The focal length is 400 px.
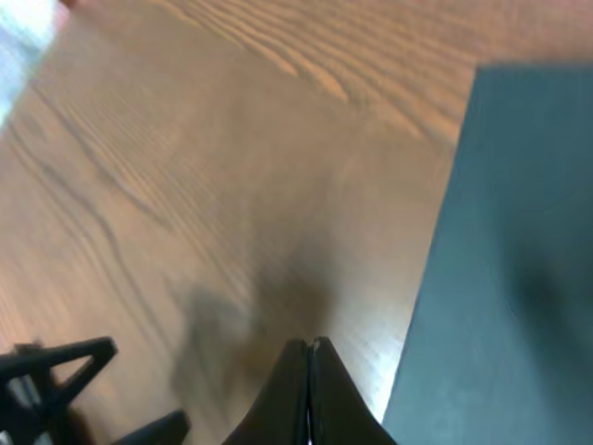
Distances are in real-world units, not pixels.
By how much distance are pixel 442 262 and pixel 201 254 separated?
0.203 metres

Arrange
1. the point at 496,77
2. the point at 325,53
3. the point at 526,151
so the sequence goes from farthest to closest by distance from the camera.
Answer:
1. the point at 325,53
2. the point at 496,77
3. the point at 526,151

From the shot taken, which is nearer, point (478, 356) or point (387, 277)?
point (478, 356)

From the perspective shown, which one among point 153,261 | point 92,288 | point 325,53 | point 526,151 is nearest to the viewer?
point 526,151

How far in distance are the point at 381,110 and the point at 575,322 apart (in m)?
0.187

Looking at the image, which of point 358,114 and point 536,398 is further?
point 358,114

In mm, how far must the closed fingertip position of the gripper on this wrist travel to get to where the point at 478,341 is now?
181

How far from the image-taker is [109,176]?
44.8cm

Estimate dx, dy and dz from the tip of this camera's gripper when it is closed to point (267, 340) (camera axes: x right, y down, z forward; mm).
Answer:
(-23, 55, 210)

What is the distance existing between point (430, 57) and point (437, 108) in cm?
4.3

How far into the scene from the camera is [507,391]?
8.79 inches

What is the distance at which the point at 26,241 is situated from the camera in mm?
500

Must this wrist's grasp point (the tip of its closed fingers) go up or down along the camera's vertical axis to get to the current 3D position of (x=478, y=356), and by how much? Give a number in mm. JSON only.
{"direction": "down", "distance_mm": 45}

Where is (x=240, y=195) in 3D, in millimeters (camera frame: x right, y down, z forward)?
(-49, -23, 350)

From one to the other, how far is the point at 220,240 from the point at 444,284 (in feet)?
0.616

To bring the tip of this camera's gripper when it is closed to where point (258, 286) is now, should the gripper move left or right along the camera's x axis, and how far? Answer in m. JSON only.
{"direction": "left", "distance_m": 0.031}

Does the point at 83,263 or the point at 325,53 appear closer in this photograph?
the point at 325,53

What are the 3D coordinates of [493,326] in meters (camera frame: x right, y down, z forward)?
(0.116, 0.062, 0.234)

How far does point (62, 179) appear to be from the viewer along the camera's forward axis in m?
0.492

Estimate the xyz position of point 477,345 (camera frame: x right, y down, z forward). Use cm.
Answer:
(10.8, 7.3, 23.6)

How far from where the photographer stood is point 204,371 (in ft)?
1.068

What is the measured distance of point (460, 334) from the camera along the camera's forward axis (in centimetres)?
24.1

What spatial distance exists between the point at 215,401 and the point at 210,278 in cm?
9.7

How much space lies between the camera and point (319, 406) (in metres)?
0.063

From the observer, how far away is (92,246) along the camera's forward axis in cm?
43.3

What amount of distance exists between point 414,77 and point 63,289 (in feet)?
1.357

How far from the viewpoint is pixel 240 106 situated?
37.5 cm
